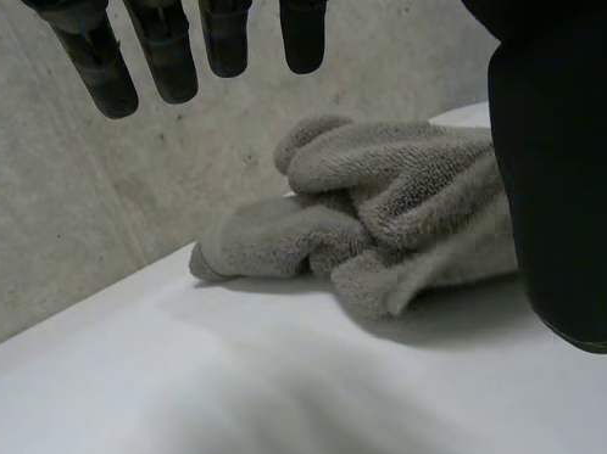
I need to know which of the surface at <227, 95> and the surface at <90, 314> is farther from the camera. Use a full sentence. Of the pair the surface at <227, 95> and the surface at <90, 314>, the one farther out is the surface at <227, 95>.
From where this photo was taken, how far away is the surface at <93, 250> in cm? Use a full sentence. The surface at <93, 250> is at a depth of 63.8 centimeters.
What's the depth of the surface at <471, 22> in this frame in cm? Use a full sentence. The surface at <471, 22> is at a depth of 100.8 centimeters.
